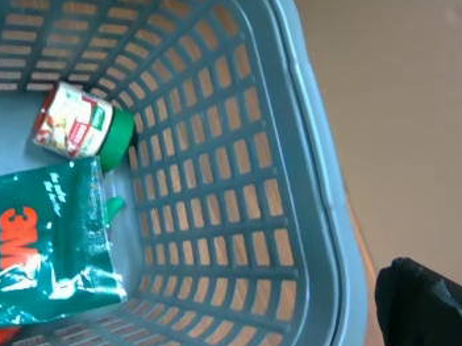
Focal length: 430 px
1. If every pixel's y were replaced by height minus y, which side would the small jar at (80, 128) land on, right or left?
left
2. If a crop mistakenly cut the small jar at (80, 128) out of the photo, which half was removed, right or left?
left
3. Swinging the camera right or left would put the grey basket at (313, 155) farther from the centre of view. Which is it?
left
